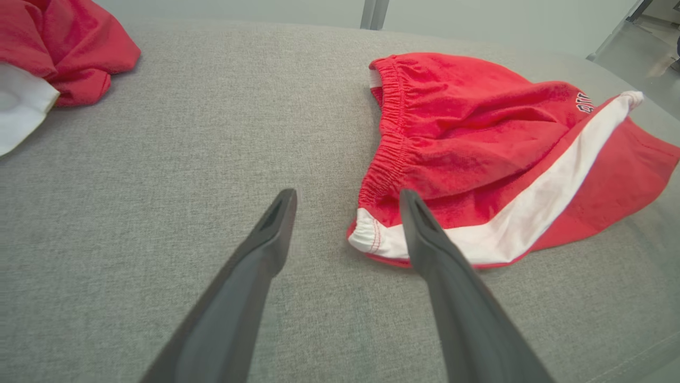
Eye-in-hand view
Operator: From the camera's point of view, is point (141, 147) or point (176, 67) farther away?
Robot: point (176, 67)
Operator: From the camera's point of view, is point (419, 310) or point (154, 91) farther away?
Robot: point (154, 91)
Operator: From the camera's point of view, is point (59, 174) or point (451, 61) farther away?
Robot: point (451, 61)
